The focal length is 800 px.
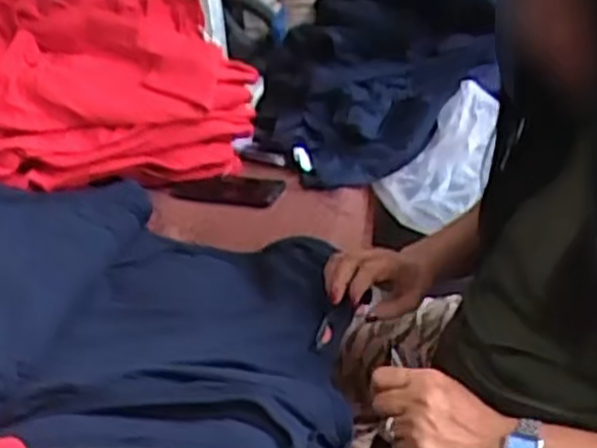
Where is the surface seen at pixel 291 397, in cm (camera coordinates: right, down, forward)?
(-0.6, 14.9, 68.2)

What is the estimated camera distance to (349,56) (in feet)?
4.362

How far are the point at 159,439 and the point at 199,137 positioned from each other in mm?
645

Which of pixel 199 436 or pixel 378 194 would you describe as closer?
pixel 199 436

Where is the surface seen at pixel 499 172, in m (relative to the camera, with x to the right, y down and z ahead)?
(0.211, -0.054, 0.855)

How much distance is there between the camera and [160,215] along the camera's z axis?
43.20 inches

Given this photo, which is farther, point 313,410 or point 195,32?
point 195,32

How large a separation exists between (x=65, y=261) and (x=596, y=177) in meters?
0.574

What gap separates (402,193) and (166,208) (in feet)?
1.193

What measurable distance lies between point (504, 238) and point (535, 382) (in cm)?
14.8

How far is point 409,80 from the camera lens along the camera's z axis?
130.7cm

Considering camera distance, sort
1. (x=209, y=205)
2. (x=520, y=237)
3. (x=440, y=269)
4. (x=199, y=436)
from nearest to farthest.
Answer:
(x=199, y=436), (x=520, y=237), (x=440, y=269), (x=209, y=205)

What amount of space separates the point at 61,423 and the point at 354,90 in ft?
2.607

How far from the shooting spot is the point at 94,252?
36.94 inches

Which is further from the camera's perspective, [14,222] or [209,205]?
[209,205]

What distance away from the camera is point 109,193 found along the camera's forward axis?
1032 millimetres

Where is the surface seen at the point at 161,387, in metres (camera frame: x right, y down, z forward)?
(-0.119, 0.142, 0.684)

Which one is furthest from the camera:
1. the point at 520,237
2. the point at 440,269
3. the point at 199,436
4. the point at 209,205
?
the point at 209,205

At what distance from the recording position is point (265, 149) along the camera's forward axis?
51.18 inches

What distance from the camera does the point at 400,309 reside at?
83.8cm

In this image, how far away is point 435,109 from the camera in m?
1.256

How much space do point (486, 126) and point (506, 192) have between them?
0.377m

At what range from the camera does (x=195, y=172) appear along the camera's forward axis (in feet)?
3.992
